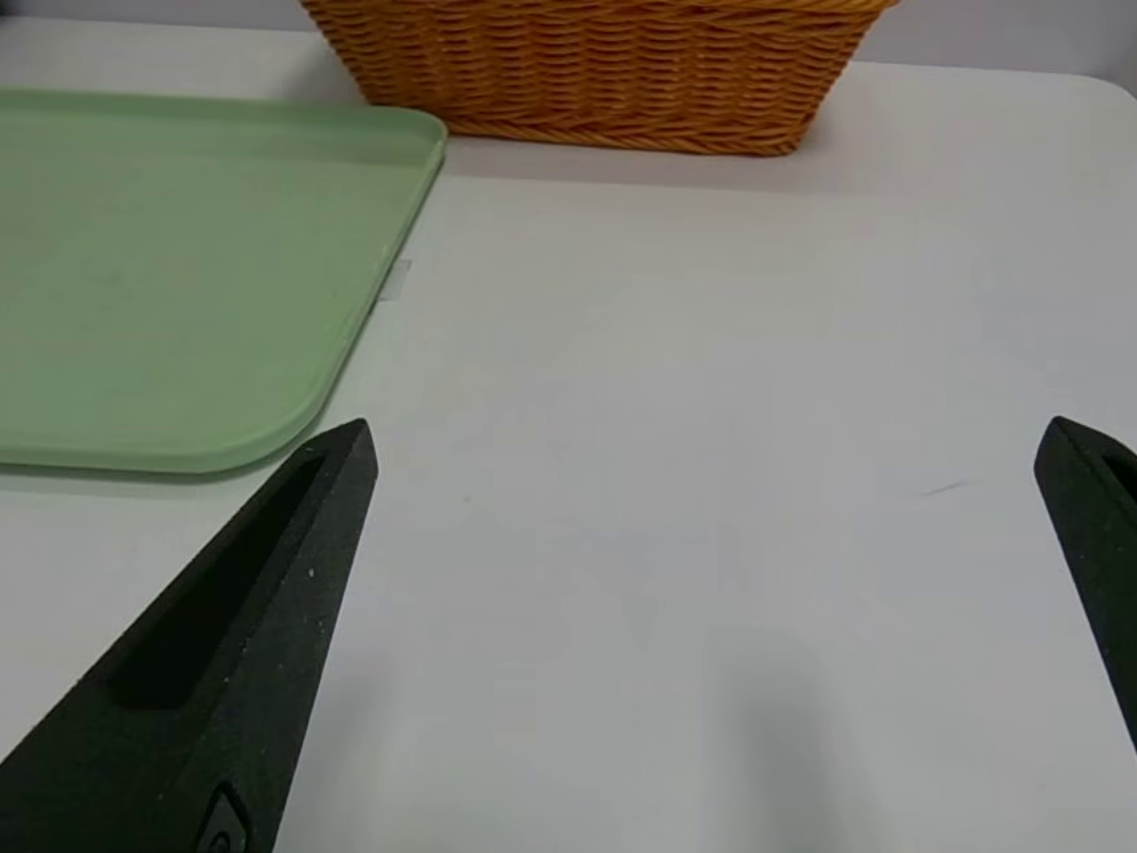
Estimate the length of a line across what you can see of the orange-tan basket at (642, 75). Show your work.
Actual size ≈ 23.5 cm
Edges: (355, 77), (837, 77)
Size in the image = 837 - 355 = 482 px
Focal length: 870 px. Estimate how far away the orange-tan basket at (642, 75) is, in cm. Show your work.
Distance = focal length * actual size / size in the image = 870 * 23.5 / 482 = 42.4 cm
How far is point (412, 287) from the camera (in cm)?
32.5
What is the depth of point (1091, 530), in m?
0.112
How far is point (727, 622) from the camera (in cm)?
22.2
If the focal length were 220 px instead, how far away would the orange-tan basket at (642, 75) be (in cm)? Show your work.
Distance = focal length * actual size / size in the image = 220 * 23.5 / 482 = 10.7 cm
